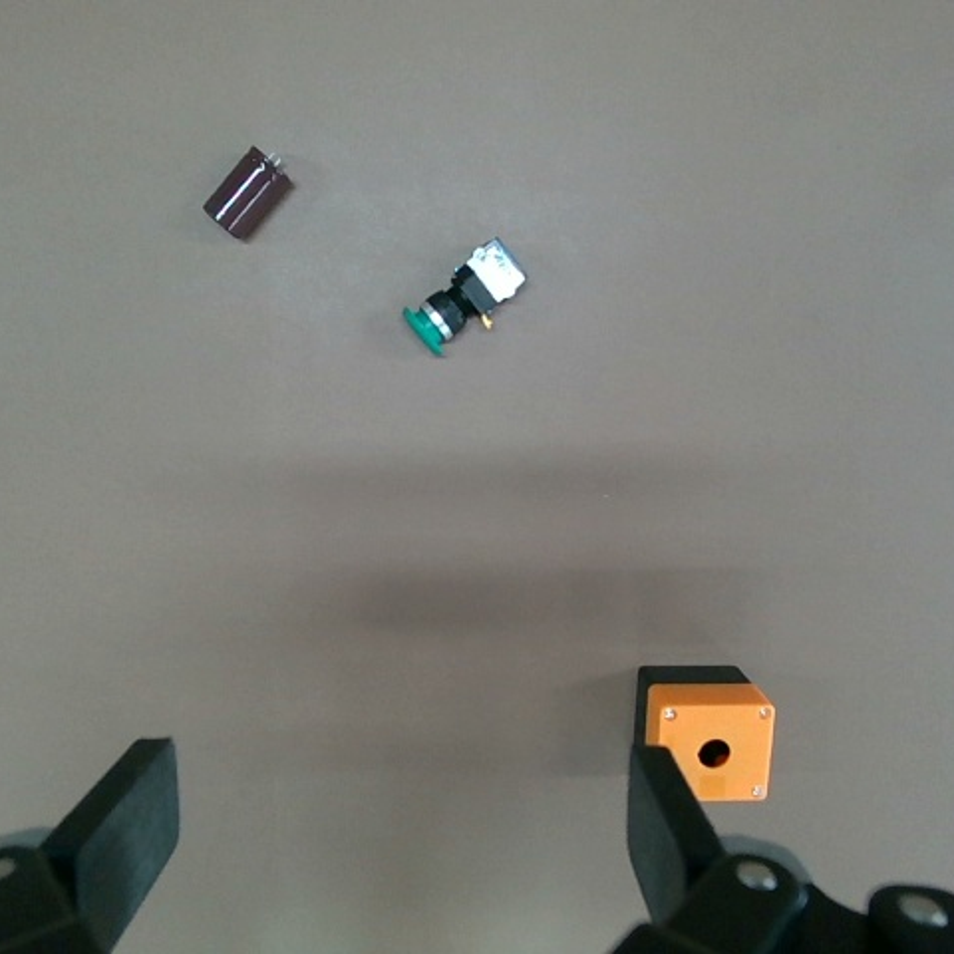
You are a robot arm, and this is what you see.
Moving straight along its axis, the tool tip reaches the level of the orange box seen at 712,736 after 33.4 centimeters.
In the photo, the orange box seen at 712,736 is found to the right of the gripper.
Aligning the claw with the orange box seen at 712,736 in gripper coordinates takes 18.4 centimeters right and 15.2 centimeters down.
